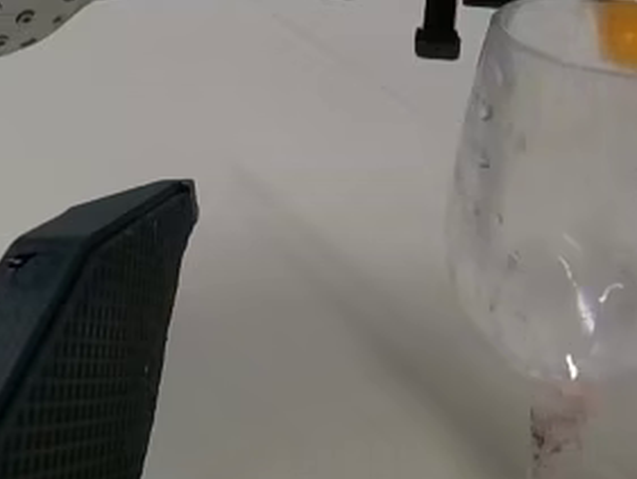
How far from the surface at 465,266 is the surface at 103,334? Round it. about 15 centimeters
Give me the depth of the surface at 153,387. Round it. about 9 centimeters
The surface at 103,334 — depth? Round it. about 8 centimeters
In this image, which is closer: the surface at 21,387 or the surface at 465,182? the surface at 21,387
